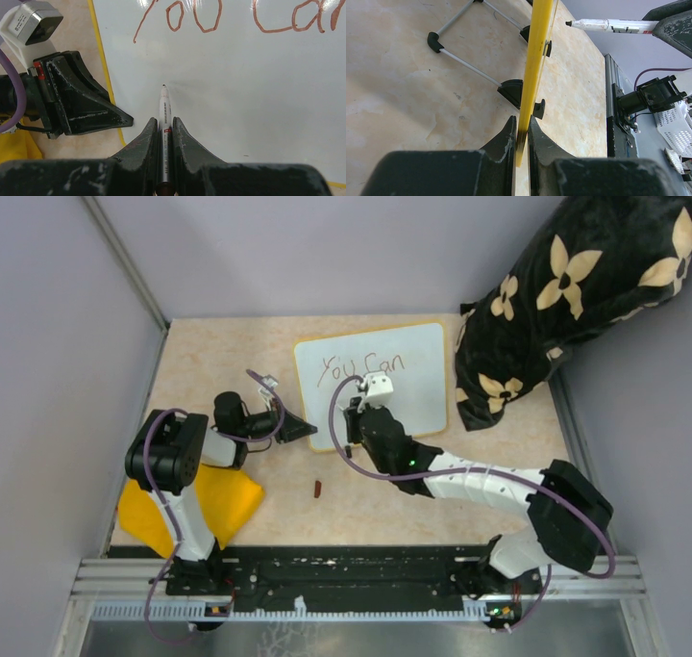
At what distance from the camera does pixel x=303, y=121 appear? I need it in centimeters.
The depth is 20.8 cm.
The white marker seen at x=164, y=111: more than 40 cm from the lens or not? Reply YES or NO.
NO
What's the z-distance of pixel x=55, y=11 from the camera? I need it in centimeters.
I'd say 22.5 cm.
What's the camera depth reading for pixel x=92, y=137? I need it in centimeters.
35.3 cm or so.
Where along the depth axis is pixel x=308, y=111, counting from the camera? I need it in centimeters.
Close to 20.2 cm.
30 cm: is pixel x=59, y=7 farther than that from the camera? Reply YES or NO.
YES
Does pixel x=149, y=149 or pixel x=151, y=83 sit farther from the camera?
The farther one is pixel x=151, y=83.
